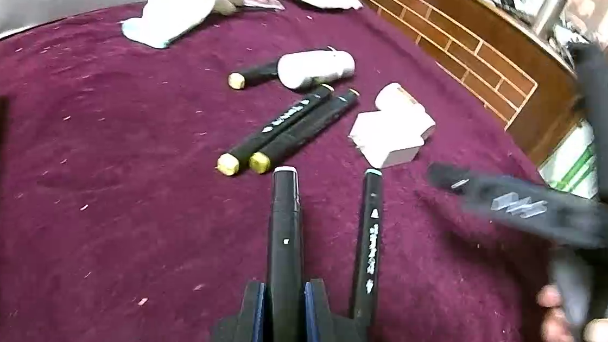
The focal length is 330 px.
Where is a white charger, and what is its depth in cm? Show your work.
Pixel: (391, 136)
Edge pixels: (370, 110), (416, 154)
Span in the image = √((416 - 370)² + (154 - 110)²) = 64 px
Real span ≈ 5.4 cm
Distance = focal length × real span / span in the image = 330 × 5.4 / 64 = 27.8 cm
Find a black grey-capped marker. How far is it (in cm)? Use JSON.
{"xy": [286, 253], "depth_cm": 13.2}
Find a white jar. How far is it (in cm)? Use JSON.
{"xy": [399, 98], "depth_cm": 28.4}
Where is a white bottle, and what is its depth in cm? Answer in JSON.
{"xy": [316, 68], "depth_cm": 29.5}
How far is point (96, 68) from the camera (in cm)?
27.4
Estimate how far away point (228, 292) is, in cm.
18.2
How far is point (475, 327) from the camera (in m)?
0.20
